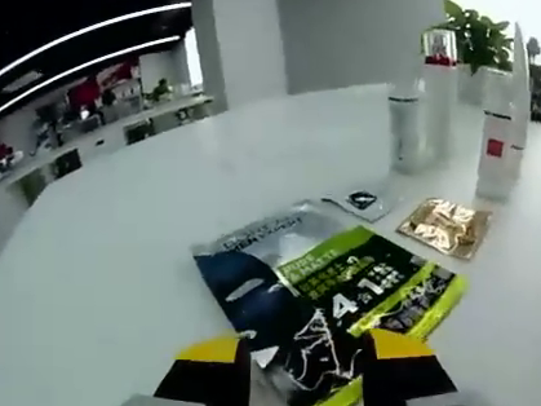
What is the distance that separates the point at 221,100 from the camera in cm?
252.1

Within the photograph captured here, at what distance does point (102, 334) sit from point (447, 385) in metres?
0.204

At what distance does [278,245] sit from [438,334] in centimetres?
13.0

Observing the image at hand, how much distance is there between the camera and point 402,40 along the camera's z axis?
1.940 metres

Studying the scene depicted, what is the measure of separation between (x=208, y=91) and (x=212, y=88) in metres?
0.068

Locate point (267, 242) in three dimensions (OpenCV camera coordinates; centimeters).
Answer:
(-0.2, 3.0, 21.1)

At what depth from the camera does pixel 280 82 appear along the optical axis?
109.94 inches

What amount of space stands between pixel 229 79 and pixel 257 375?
2.664 m

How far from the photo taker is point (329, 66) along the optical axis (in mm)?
2744

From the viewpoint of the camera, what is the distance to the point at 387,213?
216mm

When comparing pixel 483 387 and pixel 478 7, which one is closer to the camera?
pixel 483 387

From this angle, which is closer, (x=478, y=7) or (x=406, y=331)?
(x=406, y=331)

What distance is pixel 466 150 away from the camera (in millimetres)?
310

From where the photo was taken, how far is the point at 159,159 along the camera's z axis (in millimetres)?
592

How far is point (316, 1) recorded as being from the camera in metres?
2.448

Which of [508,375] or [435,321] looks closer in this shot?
[508,375]

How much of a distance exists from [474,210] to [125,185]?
1.763 ft

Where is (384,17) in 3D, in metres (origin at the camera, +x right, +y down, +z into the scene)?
(1.003, -1.752, 1.962)

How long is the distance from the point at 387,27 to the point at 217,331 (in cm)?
273.9

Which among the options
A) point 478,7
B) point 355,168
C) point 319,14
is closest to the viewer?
point 355,168

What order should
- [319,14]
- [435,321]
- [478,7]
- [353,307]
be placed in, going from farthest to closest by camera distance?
1. [319,14]
2. [478,7]
3. [353,307]
4. [435,321]

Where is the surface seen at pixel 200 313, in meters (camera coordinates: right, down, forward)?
(-0.046, 0.070, 0.161)

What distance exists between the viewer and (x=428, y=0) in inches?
60.20
